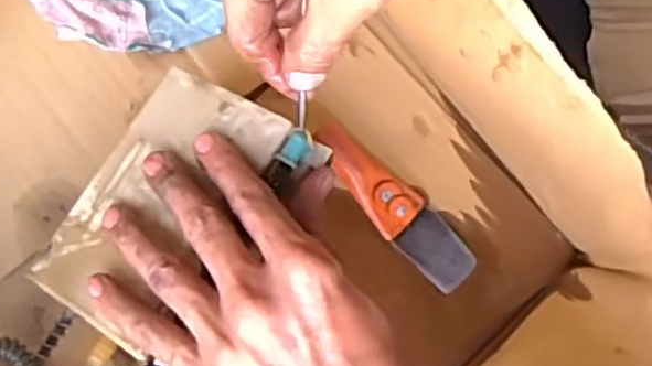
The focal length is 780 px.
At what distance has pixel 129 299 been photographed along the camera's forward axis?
347 millimetres

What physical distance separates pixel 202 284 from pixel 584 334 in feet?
0.725

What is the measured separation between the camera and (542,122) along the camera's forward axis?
42.2 centimetres

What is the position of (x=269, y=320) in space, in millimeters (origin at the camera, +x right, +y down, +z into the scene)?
(-23, 54, 308)

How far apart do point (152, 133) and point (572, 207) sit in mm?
235

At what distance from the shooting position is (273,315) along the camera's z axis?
0.308m

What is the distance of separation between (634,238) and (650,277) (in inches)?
0.81

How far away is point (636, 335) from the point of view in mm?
407

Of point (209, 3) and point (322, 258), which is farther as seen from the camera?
point (209, 3)

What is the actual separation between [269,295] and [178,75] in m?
0.141

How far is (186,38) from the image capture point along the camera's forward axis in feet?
1.531

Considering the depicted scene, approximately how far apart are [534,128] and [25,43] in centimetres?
30.5

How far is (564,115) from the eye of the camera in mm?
396

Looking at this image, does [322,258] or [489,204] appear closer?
[322,258]

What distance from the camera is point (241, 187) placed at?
345 mm

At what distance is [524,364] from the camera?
448mm

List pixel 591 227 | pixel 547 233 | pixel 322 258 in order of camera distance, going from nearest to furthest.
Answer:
pixel 322 258
pixel 591 227
pixel 547 233

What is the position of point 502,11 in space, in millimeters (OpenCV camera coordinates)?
(83, -82, 376)

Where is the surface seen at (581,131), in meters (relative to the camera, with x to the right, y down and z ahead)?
(0.124, -0.026, 0.394)

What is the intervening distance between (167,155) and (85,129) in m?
0.116

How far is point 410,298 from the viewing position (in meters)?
0.469

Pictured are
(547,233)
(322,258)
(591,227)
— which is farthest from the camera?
(547,233)

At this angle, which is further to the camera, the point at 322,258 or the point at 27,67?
the point at 27,67
